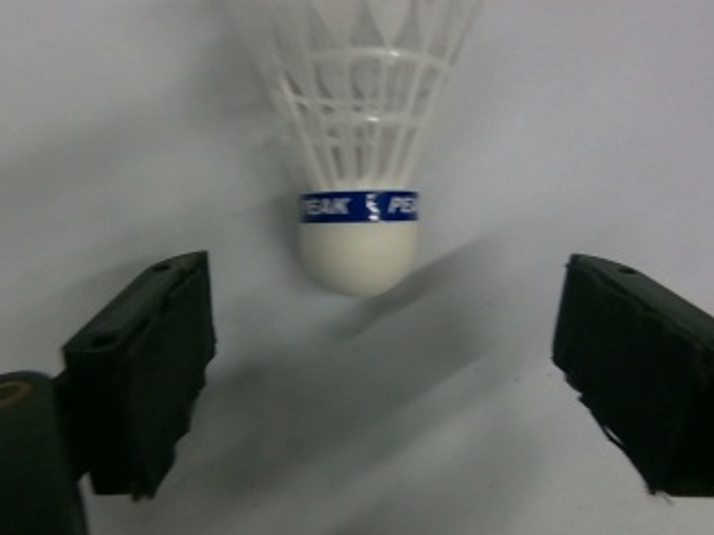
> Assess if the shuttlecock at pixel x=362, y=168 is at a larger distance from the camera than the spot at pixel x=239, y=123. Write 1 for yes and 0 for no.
0
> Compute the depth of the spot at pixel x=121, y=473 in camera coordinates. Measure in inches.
The distance from the camera to the spot at pixel x=121, y=473 is 2.5 in.
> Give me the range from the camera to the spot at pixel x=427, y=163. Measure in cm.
From where the picture was taken, the spot at pixel x=427, y=163 is about 12.3 cm away.
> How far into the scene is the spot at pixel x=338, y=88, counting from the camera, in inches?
Seen from the camera, the spot at pixel x=338, y=88 lies at a depth of 3.4 in.
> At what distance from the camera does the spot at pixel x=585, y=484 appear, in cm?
The range from the camera to the spot at pixel x=585, y=484 is 11.8 cm.
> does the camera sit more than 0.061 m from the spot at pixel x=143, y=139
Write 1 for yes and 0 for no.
1
